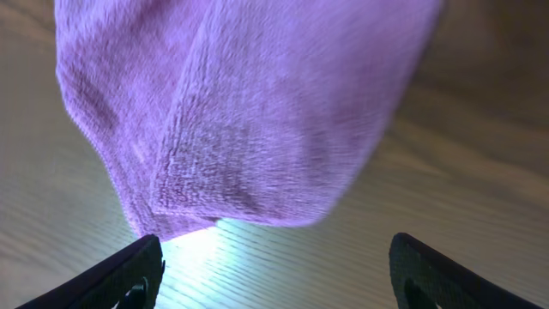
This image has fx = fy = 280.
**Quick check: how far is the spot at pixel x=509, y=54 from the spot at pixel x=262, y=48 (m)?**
0.151

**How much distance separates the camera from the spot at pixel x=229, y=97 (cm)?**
19.4

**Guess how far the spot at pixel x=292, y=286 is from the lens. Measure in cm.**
20.2

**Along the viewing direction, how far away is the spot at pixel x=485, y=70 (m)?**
0.168

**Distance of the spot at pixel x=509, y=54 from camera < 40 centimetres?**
yes

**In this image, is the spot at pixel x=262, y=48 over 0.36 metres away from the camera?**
no

